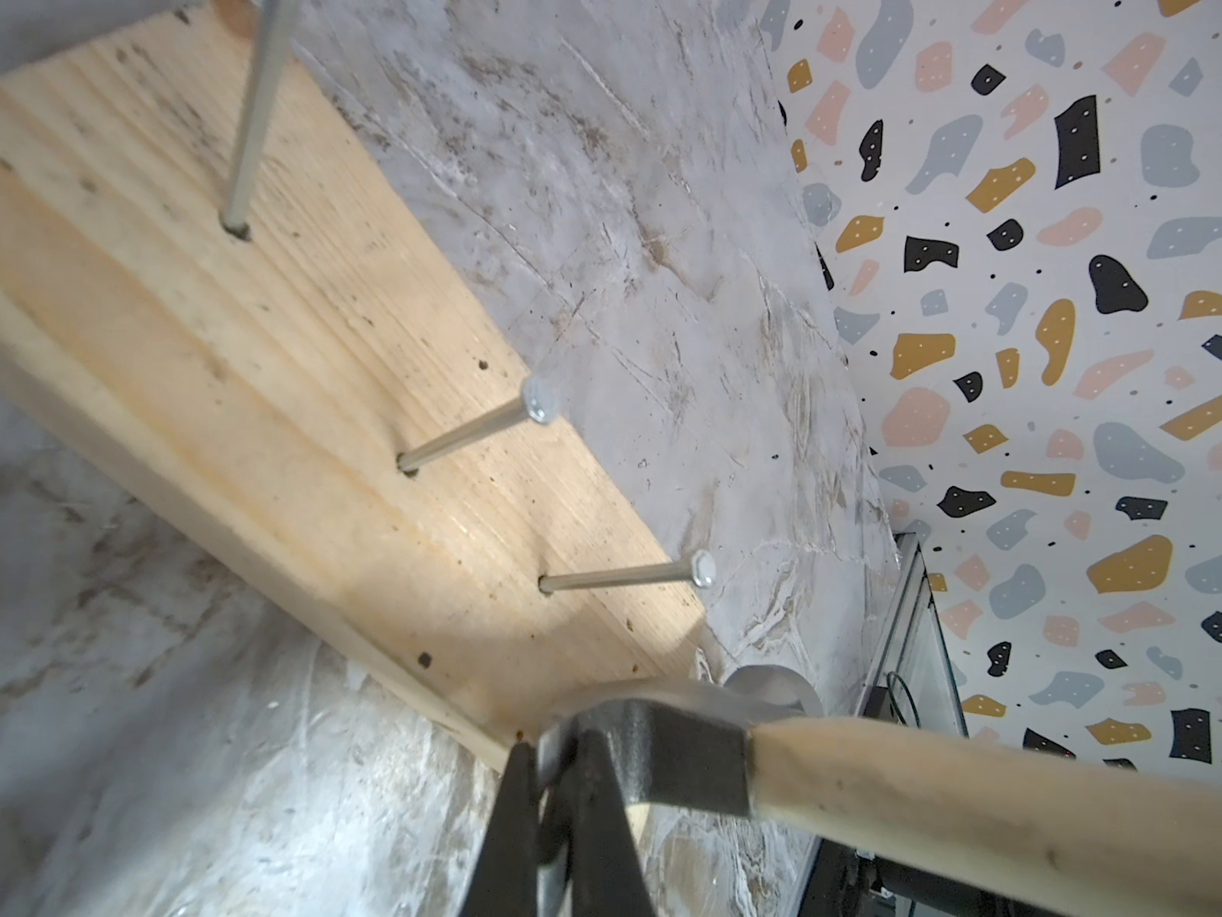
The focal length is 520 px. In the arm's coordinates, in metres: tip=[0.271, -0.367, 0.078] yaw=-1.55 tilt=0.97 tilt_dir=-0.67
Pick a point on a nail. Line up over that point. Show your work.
Nail: at (535, 406)
Spot straight below the gripper: (375, 717)
Gap right in the image ≈ -0.022 m, after correcting for the viewing angle (in raw pixels, the point is right of the landing spot)
Gap up in the image ≈ 0.054 m
Image right, in the arm's axes = (cos(yaw), sin(yaw)) = (cos(-1.55), sin(-1.55)) = (0.021, -1.000)
Image up, in the arm's axes = (-sin(yaw), cos(yaw)) = (1.000, 0.021)
Move = gap right × image right + gap up × image up = -0.022 × (0.021, -1.000) + 0.054 × (1.000, 0.021) = (0.054, 0.023) m
New position = tip + move = (0.271, -0.367) + (0.054, 0.023) = (0.325, -0.344) m
Length of the move = √(0.054² + 0.023²) = 0.059 m
Lined up to begin with (within 0.02 m)? 0.059 ≥ 0.02, so no
